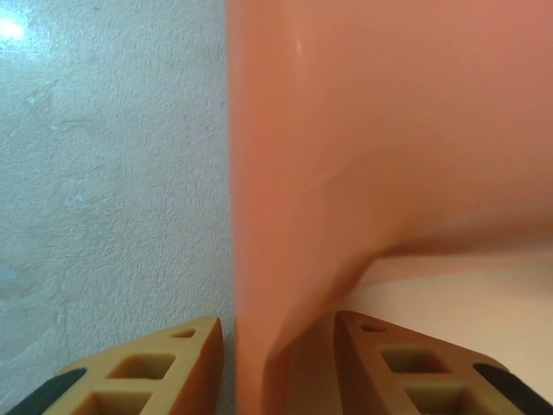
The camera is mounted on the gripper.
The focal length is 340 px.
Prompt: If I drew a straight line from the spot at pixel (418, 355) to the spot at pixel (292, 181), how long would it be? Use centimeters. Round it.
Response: 6 cm

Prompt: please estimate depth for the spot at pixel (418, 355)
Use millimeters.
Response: 71 mm

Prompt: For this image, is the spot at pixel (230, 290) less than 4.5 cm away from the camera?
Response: nope

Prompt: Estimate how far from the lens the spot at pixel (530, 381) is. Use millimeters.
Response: 98 mm

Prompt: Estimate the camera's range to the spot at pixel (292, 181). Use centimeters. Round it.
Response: 11 cm

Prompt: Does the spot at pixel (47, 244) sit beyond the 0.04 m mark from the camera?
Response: yep

